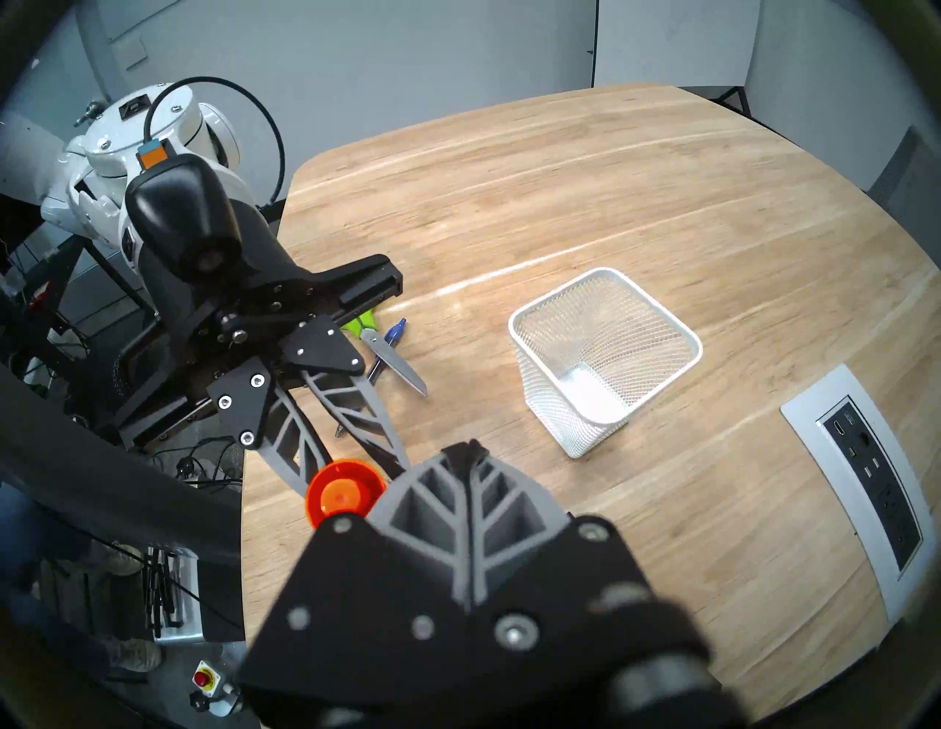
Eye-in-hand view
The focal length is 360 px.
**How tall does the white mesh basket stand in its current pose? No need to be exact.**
11 centimeters

